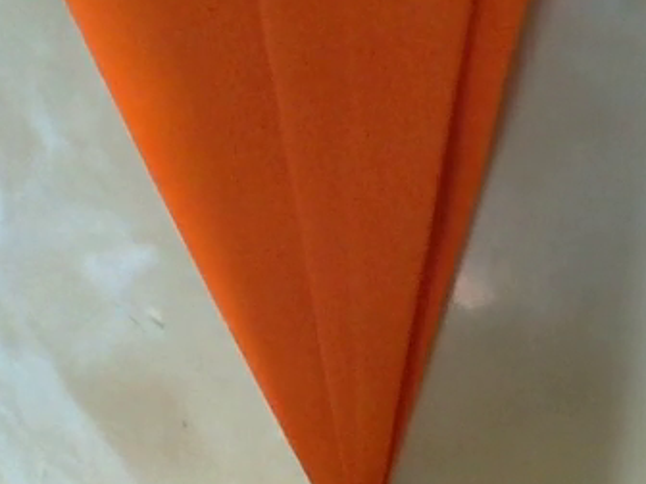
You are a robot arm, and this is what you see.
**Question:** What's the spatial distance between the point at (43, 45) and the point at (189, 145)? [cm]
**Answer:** About 3.1cm, straight-line.

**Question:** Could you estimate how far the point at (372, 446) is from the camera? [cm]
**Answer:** Looks like 8.1cm.

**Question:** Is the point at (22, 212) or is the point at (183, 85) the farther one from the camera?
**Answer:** Probably the point at (22, 212).

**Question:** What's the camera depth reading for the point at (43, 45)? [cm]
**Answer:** That's 10.0cm.

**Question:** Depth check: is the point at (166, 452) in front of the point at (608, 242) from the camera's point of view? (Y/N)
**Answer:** N

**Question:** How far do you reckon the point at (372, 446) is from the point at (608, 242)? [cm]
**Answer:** That's roughly 3.4cm.

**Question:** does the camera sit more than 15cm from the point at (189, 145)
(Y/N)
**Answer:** N

